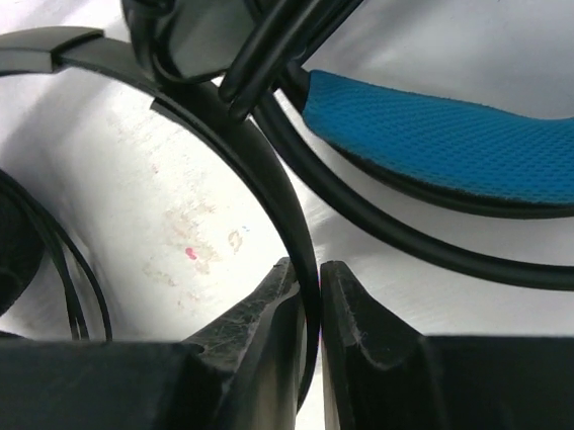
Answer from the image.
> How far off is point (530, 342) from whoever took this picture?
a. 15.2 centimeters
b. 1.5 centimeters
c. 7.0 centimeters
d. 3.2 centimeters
d.
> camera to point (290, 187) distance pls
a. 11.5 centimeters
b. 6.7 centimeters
a.
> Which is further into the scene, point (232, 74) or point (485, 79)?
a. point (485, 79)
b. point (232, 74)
a.
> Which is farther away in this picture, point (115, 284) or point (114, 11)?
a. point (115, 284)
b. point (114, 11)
a.
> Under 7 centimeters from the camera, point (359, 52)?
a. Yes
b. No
b.
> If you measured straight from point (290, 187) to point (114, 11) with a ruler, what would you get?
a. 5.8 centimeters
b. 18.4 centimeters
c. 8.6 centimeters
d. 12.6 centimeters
c.
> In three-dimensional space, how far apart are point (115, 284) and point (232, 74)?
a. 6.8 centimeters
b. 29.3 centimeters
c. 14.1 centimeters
c.
